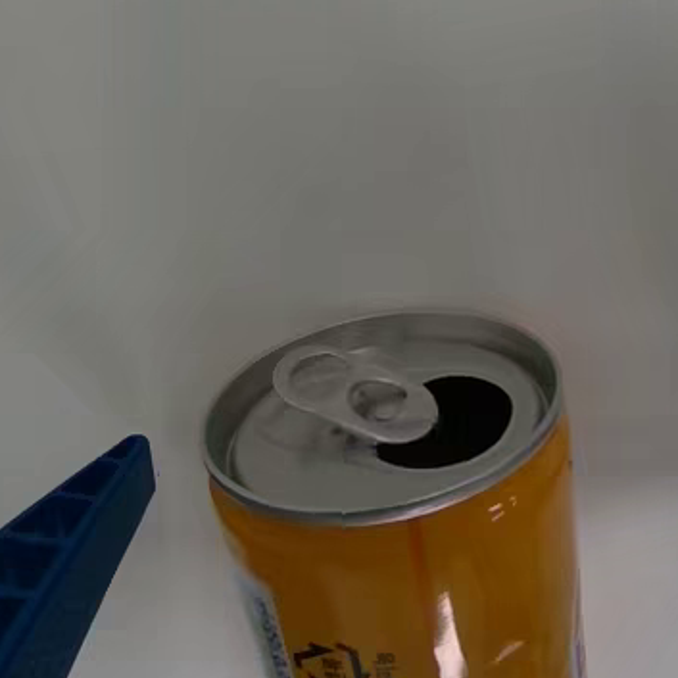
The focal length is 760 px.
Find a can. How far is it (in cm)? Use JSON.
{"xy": [404, 540], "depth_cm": 8.8}
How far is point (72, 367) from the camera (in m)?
0.142
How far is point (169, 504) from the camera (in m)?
0.151
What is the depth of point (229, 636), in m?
0.163
